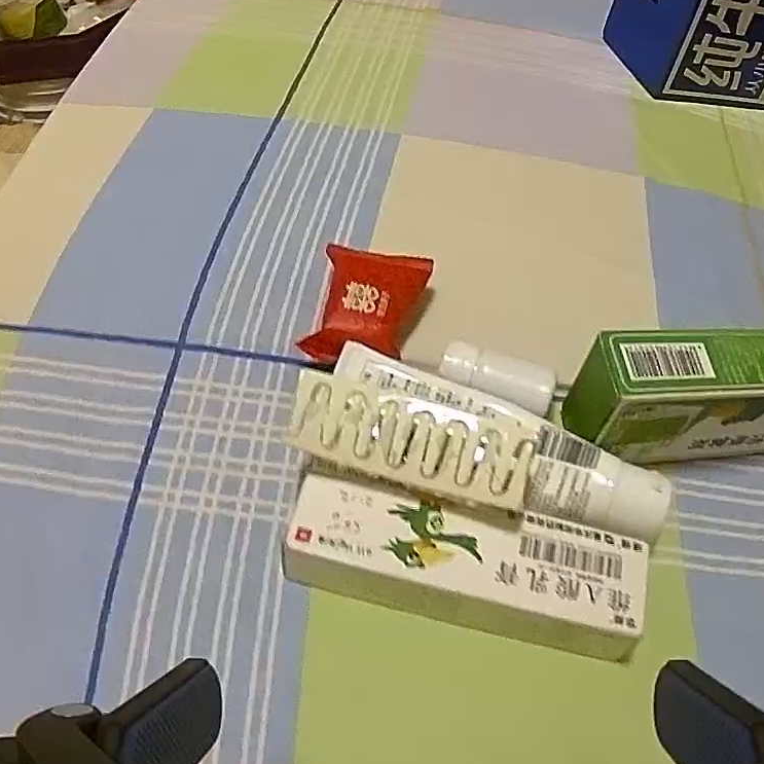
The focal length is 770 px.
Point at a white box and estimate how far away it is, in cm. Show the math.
Location: (540, 580)
Edges: (289, 521), (644, 603)
Span in the image = sqrt((644 - 289)^2 + (603 - 521)^2) = 364 px
True span ≈ 12.7 cm
Distance from the camera = focal length * true span / span in the image = 770 * 12.7 / 364 = 26.9 cm
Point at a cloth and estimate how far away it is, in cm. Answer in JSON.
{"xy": [72, 520], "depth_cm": 27.0}
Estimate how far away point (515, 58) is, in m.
0.478
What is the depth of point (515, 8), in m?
0.519
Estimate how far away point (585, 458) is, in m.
0.291
